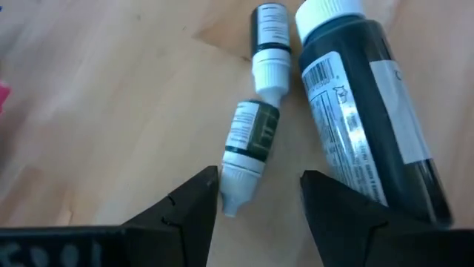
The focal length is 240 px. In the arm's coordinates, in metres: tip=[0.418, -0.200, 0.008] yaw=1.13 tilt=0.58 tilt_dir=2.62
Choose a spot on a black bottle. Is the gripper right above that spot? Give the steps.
Black bottle: at (381, 162)
Spot straight below the gripper: (261, 177)
Error right in the image ≈ 0.031 m
Error up in the image ≈ 0.002 m
Image right, in the arm's axes = (cos(yaw), sin(yaw)) = (cos(1.13), sin(1.13)) = (0.427, 0.904)
Image up, in the arm's axes = (-sin(yaw), cos(yaw)) = (-0.904, 0.427)
Move = error right * image right + error up * image up = 0.031 * (0.427, 0.904) + 0.002 * (-0.904, 0.427) = (0.011, 0.029) m
Target = tip + move = (0.418, -0.200) + (0.011, 0.029) = (0.429, -0.171) m
Length of the move = sqrt(0.011^2 + 0.029^2) = 0.031 m
Lined up (within 0.02 m)? 0.031 >= 0.02, so no
